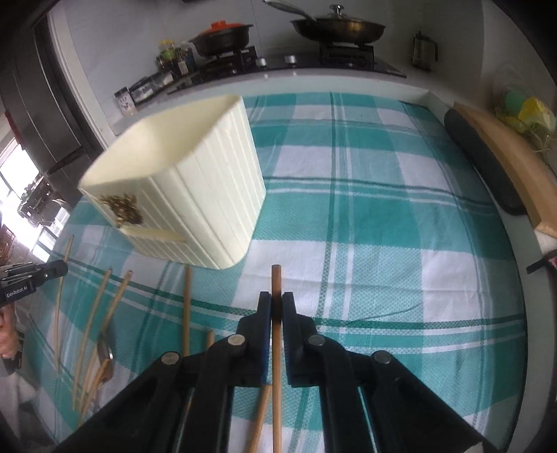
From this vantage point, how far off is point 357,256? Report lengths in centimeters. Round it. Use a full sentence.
The camera sees point 357,256 at a depth of 20 centimeters.
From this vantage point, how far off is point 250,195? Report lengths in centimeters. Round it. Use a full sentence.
The camera sees point 250,195 at a depth of 21 centimeters.
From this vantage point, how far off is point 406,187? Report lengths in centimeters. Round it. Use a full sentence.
The camera sees point 406,187 at a depth of 23 centimeters.
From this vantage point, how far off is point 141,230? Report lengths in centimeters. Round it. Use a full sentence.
The camera sees point 141,230 at a depth of 17 centimeters.
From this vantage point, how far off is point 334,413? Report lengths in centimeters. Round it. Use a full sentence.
The camera sees point 334,413 at a depth of 4 centimeters.
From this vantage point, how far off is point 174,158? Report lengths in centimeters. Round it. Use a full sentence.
The camera sees point 174,158 at a depth of 23 centimeters.
